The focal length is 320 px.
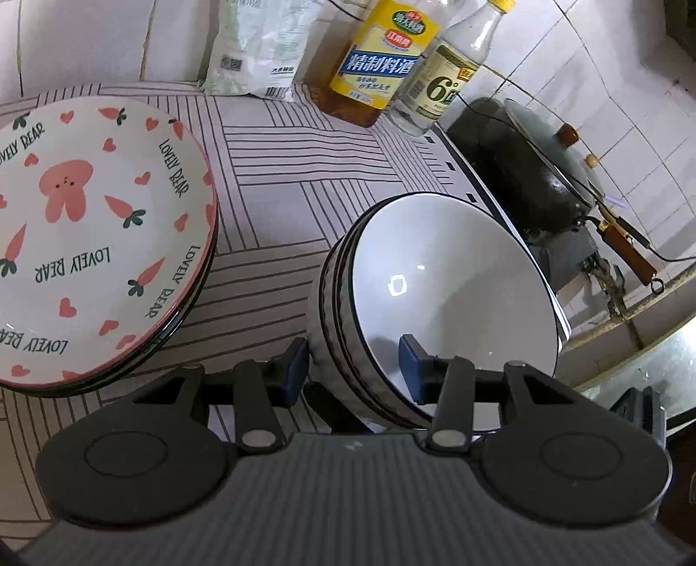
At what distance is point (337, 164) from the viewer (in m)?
0.31

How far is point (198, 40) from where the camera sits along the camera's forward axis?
25.4cm

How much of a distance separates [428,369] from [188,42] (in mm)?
365

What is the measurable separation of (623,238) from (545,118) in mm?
521

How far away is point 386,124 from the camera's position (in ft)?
1.37

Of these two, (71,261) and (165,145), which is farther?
(165,145)

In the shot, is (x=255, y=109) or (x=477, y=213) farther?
(x=255, y=109)

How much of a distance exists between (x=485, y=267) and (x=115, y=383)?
0.703 feet

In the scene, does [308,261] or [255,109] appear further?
[255,109]

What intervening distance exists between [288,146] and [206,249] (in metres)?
0.18

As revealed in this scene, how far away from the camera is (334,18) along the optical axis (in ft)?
1.00

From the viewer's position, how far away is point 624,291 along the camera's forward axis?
0.82 meters

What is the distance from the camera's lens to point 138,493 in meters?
0.04

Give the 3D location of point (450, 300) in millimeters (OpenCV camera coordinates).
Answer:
(56, 18, 178)

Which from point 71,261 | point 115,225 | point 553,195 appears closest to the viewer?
point 71,261

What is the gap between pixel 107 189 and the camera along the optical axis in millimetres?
162

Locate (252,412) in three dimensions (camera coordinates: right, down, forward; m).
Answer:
(-0.022, 0.033, 0.068)

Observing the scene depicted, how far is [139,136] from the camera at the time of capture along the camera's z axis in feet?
0.59

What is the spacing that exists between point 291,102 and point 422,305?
0.29 metres

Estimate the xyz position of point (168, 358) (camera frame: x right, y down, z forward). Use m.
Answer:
(-0.101, 0.050, 0.156)

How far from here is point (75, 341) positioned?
112mm

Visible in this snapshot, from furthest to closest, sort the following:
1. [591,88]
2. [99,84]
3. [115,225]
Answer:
[591,88]
[99,84]
[115,225]

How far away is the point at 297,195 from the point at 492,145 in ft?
1.27
